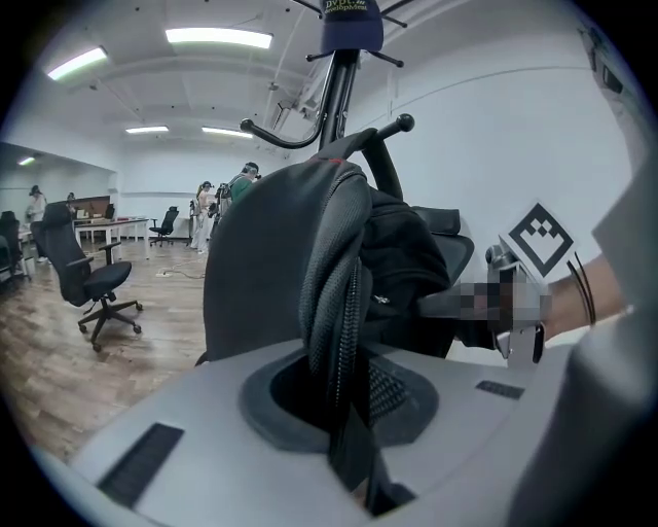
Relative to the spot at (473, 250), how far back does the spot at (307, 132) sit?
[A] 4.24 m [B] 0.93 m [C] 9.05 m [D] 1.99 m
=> D
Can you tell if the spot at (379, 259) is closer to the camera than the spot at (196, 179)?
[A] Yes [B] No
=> A
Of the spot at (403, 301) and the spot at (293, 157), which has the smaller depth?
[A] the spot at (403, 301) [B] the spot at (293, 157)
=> A
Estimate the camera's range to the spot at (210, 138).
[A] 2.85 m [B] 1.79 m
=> A
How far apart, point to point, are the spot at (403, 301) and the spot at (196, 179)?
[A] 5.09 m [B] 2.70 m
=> A
